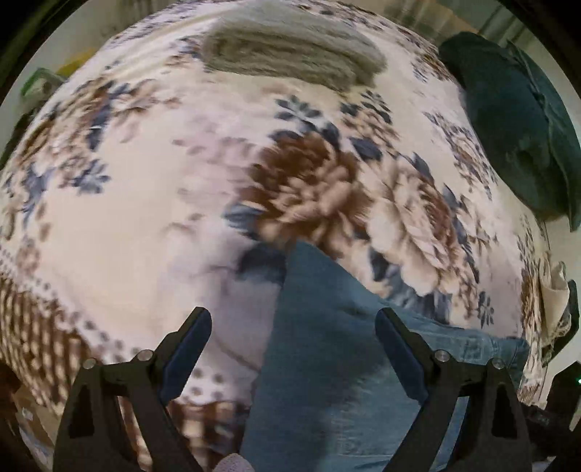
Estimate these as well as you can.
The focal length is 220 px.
By what amount is pixel [367, 102] deeper than pixel [223, 194]? Answer in a sentence. -> Relative to the camera, pixel [367, 102] is deeper than pixel [223, 194] by 9.9 centimetres.
Do you think the floral blanket at [145, 225] or pixel [188, 415] is closer to the camera? Answer in a sentence. -> Of the floral blanket at [145, 225] and pixel [188, 415], the shallower in depth is pixel [188, 415].
I need to know which is nearer the camera, pixel [233, 337] or pixel [369, 249]. Answer in a sentence. -> Between pixel [233, 337] and pixel [369, 249], the one more in the foreground is pixel [233, 337].
How long would a straight line from the floral blanket at [145, 225] to pixel [367, 102] be? Answer in a sentence. -> A straight line from the floral blanket at [145, 225] to pixel [367, 102] would be 38.4 centimetres long.
Depth of pixel [260, 310] from the viewer? Answer in a sentence. -> Seen from the camera, pixel [260, 310] lies at a depth of 18.6 centimetres.
How far away does pixel [295, 413] sit from the point where this was shot? Answer in a sentence. -> The distance from the camera to pixel [295, 413] is 15.4 centimetres.
How far are pixel [188, 415] and pixel [295, 413] from each other? Answer in a sentence. -> As the crow flies, pixel [188, 415] to pixel [295, 413] is 10.3 centimetres.
